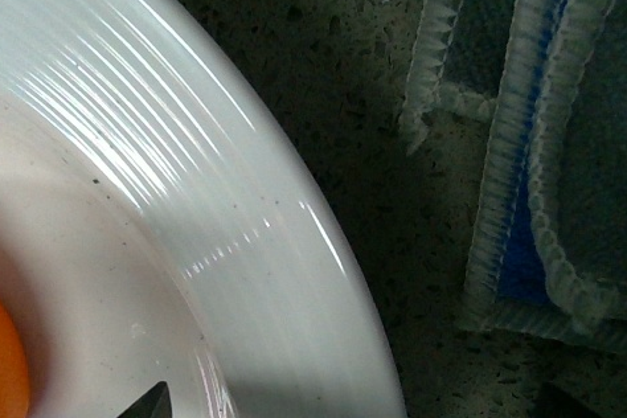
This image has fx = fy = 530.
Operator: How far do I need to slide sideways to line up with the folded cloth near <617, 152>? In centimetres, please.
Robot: Estimate: 3.9 cm to the right.
